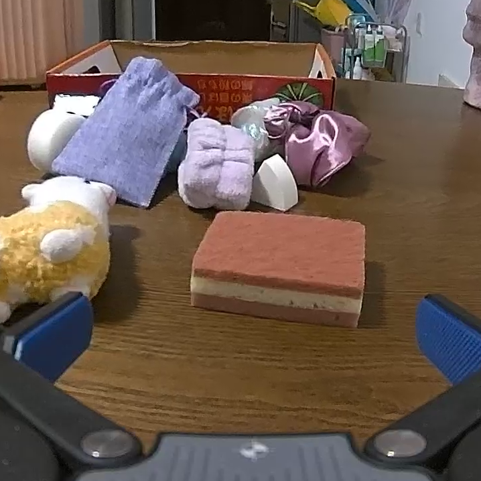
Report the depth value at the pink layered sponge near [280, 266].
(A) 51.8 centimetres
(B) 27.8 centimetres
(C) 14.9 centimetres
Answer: B
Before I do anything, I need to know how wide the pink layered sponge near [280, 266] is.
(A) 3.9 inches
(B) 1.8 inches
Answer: A
